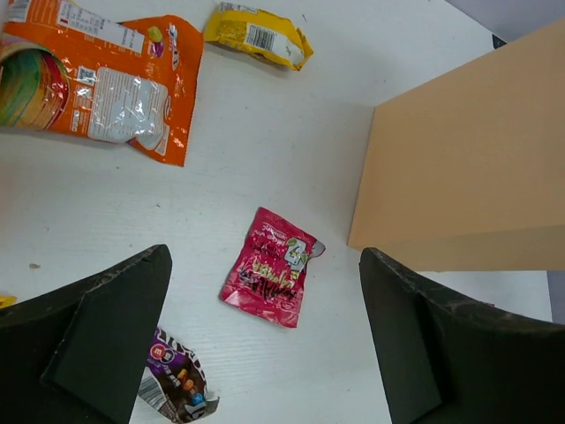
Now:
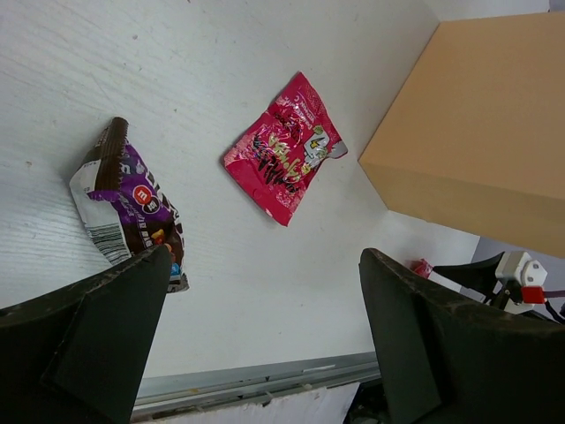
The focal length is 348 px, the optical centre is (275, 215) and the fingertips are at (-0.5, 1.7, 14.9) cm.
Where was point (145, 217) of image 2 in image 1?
[168, 365]
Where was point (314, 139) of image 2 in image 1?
[291, 250]
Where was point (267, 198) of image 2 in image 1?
[271, 310]
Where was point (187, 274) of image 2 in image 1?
[221, 396]
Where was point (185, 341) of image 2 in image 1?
out of view
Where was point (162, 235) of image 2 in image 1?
[186, 373]
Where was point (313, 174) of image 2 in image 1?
[304, 275]
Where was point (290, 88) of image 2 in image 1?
[257, 222]
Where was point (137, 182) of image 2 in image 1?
[152, 344]
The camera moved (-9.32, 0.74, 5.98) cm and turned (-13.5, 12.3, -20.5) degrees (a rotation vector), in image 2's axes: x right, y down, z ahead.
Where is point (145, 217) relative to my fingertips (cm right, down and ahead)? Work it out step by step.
Match in image 1: (168, 365)
Lens distortion: small
Corrected for the turn = (168, 365) rotated by (13.5, -12.3, 20.5) degrees = (54, 226)
Shift in x = 54 - 145 = -91 px
Pixels from centre = 54 - 275 = -221 px
Depth = (focal length * move right - pixels from centre * move ahead) / shift = (348 * (-9.32) - (-221) * 5.98) / (-91) = (-3243.36 - (-1321.58)) / (-91) = -1921.78 / (-91) = 21.1 cm
Right of the camera = (x - centre x) * depth / focal length = (145 - 275) * 21.1 / 348 = -7.9 cm
Down from the camera = (y - centre y) * depth / focal length = (217 - 215) * 21.1 / 348 = 0.1 cm
Offset = (right, down, depth) - fingertips = (-7.9, 0.1, 21.1) - (-0.5, 1.7, 14.9) = (-7.4, -1.6, 6.2) cm
Between the fingers? no
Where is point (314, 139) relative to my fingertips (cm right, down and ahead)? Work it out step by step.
Match in image 1: (291, 250)
Lens distortion: small
Corrected for the turn = (291, 250) rotated by (13.5, -12.3, 20.5) degrees = (218, 159)
Shift in x = 218 - 314 = -96 px
Pixels from centre = 218 - 275 = -57 px
Depth = (focal length * move right - pixels from centre * move ahead) / shift = (348 * (-9.32) - (-57) * 5.98) / (-96) = (-3243.36 - (-340.86)) / (-96) = -2902.5 / (-96) = 30.2 cm
Right of the camera = (x - centre x) * depth / focal length = (314 - 275) * 30.2 / 348 = 3.4 cm
Down from the camera = (y - centre y) * depth / focal length = (139 - 215) * 30.2 / 348 = -6.6 cm
Offset = (right, down, depth) - fingertips = (3.4, -6.6, 30.2) - (-0.5, 1.7, 14.9) = (3.9, -8.3, 15.3) cm
Between the fingers? no
